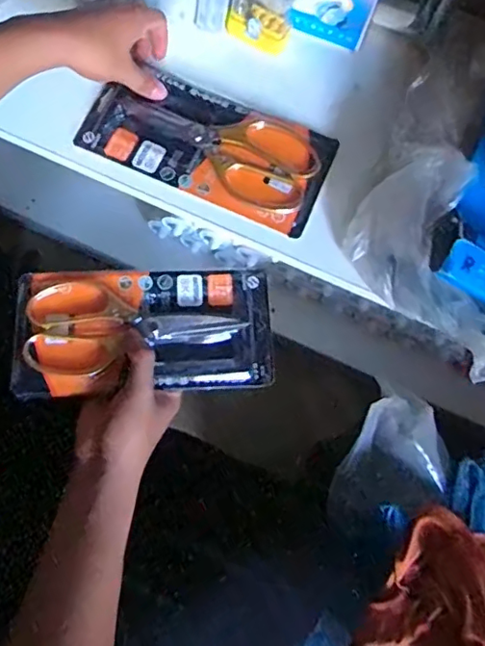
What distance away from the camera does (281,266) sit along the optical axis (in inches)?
29.25

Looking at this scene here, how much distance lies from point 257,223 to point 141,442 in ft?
0.701

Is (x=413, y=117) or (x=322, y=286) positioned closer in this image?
(x=413, y=117)

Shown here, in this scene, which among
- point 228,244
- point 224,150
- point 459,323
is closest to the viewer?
point 459,323

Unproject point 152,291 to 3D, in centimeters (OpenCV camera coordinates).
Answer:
(-8.6, -3.4, 52.3)

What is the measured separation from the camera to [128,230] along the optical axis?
2.612 feet

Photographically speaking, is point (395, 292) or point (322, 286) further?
point (322, 286)

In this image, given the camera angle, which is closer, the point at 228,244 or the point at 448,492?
the point at 448,492

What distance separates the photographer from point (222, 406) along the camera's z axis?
80.0 cm

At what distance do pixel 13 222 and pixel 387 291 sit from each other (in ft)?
1.910

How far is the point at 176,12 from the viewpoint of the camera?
1.686 feet

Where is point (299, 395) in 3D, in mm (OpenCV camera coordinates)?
(72, 87, 773)

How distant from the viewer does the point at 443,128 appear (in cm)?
49.9

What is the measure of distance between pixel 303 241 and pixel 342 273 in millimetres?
44

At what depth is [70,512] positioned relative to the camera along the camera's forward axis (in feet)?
1.515

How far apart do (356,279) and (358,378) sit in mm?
299

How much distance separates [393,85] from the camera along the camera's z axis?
0.537 m

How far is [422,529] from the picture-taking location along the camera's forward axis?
54.7 cm

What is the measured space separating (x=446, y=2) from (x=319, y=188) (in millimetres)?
188

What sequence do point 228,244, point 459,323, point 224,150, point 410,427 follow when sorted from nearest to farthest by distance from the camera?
point 459,323, point 224,150, point 410,427, point 228,244

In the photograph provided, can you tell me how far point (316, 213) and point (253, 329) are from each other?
0.122 metres

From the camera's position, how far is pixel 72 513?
46.0 centimetres

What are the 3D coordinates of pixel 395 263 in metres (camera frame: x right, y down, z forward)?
(0.124, -0.054, 0.474)
